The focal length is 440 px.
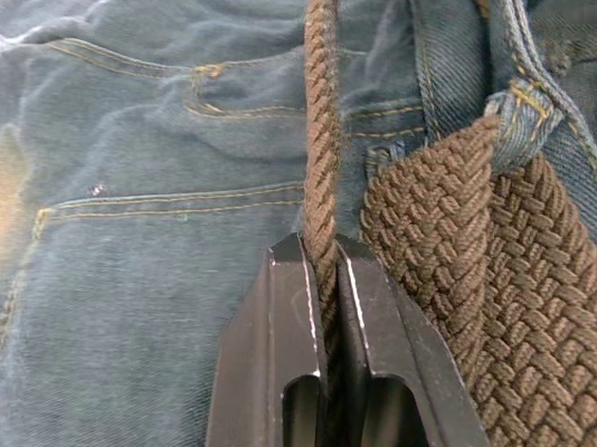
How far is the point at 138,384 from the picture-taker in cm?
15.7

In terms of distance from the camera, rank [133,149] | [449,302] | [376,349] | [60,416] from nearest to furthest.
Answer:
[376,349]
[449,302]
[60,416]
[133,149]

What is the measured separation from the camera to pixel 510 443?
77mm

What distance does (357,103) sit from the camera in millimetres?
160

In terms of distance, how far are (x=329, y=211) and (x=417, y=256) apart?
0.024m

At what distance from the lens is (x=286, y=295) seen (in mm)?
69

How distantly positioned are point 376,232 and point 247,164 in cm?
9.7

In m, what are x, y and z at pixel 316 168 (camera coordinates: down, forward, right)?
(-0.011, 0.084, 0.003)

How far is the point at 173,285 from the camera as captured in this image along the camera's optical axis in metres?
0.172

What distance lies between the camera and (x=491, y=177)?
104 mm

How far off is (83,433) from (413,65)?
17.3cm

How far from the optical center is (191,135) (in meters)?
0.203

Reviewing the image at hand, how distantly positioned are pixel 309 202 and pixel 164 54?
0.639 ft

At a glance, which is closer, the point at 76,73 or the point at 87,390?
the point at 87,390

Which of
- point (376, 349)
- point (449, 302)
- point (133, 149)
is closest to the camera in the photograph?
point (376, 349)

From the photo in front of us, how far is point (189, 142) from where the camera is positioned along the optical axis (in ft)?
0.662

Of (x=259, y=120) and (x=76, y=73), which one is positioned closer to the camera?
(x=259, y=120)

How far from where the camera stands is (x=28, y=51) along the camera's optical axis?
0.842ft

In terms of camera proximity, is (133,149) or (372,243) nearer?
(372,243)

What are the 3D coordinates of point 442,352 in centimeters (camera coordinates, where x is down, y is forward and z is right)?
(1.9, 6.5, 2.1)

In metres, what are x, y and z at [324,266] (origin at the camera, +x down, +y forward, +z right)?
(0.008, 0.078, 0.004)

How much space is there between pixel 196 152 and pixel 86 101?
0.089 m

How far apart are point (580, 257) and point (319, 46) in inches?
2.79
